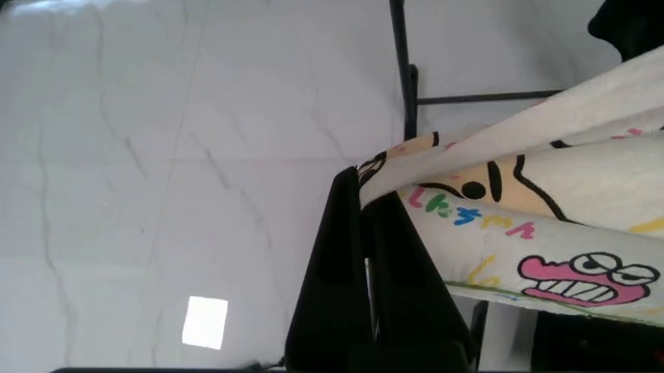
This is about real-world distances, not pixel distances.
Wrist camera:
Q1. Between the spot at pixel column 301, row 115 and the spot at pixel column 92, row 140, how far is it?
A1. I'd say 890 mm.

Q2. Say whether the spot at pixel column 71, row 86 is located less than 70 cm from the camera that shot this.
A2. no

